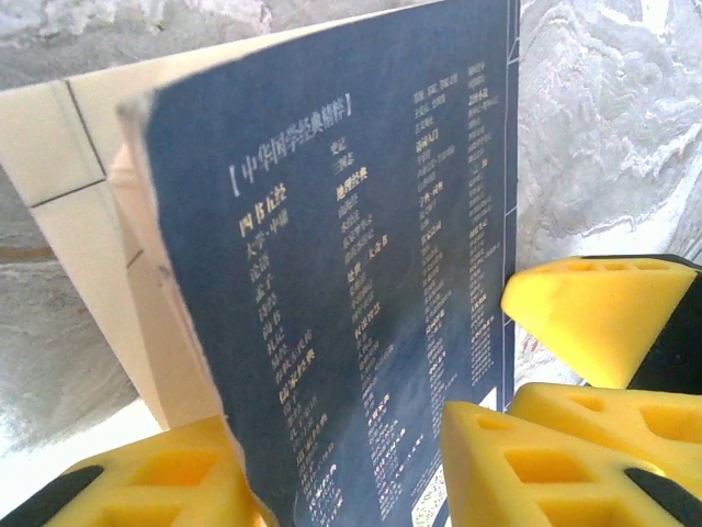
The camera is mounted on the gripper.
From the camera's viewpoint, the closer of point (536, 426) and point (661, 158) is point (536, 426).
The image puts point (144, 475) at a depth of 6.5 cm.
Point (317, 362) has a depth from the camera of 7.6 cm.
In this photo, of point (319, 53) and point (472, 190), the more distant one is point (472, 190).
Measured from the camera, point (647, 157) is 23.5 cm away.
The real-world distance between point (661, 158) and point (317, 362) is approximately 26.4 cm.
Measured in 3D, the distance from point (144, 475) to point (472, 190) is 10.4 cm.
